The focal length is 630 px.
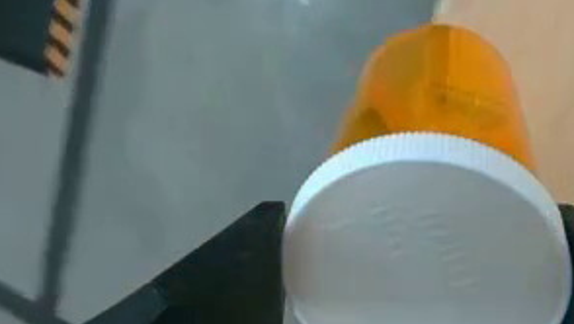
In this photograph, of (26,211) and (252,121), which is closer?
(252,121)

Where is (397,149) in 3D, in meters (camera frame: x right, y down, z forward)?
(0.016, -0.002, 0.091)

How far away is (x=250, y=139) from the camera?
1.436 meters

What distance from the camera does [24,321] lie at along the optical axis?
1.874m

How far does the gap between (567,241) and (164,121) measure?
150.3 cm

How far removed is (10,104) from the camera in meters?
1.809

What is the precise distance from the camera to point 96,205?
1689 mm

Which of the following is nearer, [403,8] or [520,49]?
[520,49]

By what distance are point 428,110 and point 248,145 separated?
52.86 inches

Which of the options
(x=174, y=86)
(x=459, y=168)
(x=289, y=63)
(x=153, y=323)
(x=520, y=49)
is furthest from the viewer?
(x=174, y=86)

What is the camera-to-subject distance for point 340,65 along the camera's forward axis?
130.5 centimetres

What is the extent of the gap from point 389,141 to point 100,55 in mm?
1631

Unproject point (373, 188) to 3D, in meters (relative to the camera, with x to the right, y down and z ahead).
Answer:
(0.013, 0.004, 0.092)

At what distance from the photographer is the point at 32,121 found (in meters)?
1.774

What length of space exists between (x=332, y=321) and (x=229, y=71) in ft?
4.482

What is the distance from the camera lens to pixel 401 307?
9.8 centimetres

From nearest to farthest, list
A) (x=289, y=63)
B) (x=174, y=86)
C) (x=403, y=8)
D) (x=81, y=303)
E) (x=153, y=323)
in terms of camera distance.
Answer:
1. (x=153, y=323)
2. (x=403, y=8)
3. (x=289, y=63)
4. (x=174, y=86)
5. (x=81, y=303)

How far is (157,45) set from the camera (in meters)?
1.536

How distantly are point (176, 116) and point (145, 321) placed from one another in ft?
4.893

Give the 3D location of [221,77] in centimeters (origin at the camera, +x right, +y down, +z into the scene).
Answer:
(-14.4, -19.5, 145.7)

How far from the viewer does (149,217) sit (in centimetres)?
160.7

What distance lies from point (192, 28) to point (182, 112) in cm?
19.8
